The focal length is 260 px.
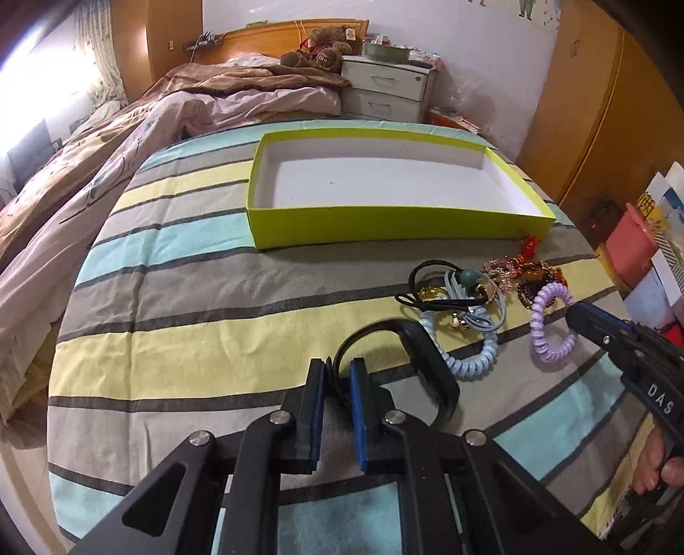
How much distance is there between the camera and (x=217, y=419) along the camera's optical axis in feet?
0.37

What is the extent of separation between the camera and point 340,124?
0.32m

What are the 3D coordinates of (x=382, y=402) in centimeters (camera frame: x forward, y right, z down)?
(8.7, 1.5, 3.7)

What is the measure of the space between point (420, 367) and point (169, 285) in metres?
0.17

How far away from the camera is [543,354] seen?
0.418 ft

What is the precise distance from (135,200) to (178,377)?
0.751 ft

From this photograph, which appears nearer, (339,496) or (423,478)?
(423,478)

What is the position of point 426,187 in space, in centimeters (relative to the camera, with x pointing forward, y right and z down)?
(23.7, 8.8, -11.2)

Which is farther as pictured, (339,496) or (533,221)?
(533,221)

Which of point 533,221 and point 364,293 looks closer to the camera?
point 364,293

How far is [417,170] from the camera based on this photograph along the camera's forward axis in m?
0.26

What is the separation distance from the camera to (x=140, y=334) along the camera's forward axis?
13.1cm

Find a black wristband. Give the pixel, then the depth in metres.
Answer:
(428, 363), 0.121 metres

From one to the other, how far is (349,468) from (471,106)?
67.65 inches

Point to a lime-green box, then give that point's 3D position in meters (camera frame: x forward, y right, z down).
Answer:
[385, 224], at (0.174, 0.032, -0.051)

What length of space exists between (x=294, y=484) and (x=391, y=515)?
0.05 metres

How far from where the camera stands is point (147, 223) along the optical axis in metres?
0.19

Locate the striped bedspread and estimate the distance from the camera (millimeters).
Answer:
[214, 325], 141 millimeters

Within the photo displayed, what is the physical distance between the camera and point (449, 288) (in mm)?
154

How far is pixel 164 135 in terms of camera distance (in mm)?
424
